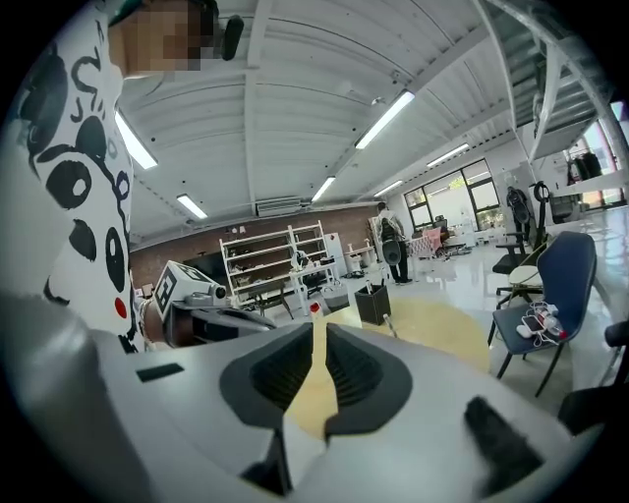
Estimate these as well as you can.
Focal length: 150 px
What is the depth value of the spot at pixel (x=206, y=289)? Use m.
Approximately 0.184 metres.

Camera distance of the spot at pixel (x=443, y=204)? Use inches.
Its depth is about 164.6 inches.

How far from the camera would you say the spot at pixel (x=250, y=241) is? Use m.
About 4.347 metres.

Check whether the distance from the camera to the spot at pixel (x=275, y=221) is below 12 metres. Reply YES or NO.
YES

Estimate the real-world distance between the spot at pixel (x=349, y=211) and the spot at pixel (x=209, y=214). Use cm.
I'd say 468.9 centimetres.

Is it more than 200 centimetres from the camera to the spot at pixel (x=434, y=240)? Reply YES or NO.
YES

